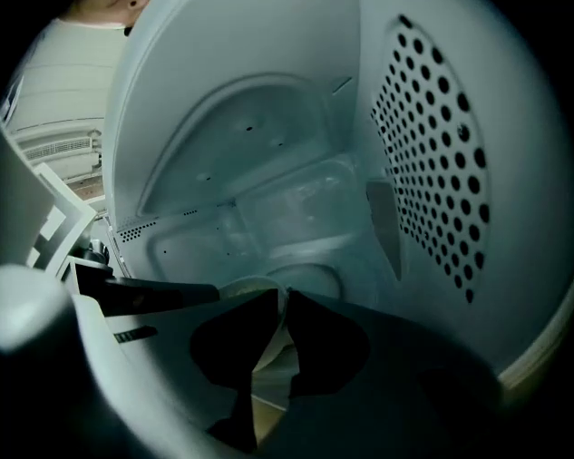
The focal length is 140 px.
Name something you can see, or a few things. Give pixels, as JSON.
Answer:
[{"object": "perforated side wall", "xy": [432, 151]}, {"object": "bowl", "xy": [244, 288]}]

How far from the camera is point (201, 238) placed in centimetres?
25.2

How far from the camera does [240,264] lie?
315 mm

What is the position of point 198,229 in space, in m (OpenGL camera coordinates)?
(-0.178, -0.001, -0.246)

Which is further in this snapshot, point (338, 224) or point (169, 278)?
point (338, 224)

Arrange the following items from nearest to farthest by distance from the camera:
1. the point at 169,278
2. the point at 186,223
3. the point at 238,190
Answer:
the point at 169,278 < the point at 186,223 < the point at 238,190

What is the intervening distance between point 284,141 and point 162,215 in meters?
0.210

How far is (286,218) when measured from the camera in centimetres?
31.1

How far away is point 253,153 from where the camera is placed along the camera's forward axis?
0.503 feet

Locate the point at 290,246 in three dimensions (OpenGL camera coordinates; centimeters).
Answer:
(0.9, -4.0, -32.8)

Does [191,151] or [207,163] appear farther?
[207,163]

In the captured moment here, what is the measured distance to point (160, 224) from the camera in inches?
6.76

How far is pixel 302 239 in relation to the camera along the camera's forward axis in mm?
314

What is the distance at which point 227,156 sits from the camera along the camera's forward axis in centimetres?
13.7

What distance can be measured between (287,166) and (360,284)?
0.697 ft

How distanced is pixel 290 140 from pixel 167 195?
0.173 meters

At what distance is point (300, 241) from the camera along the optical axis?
0.317 m

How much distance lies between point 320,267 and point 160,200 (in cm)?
26.3
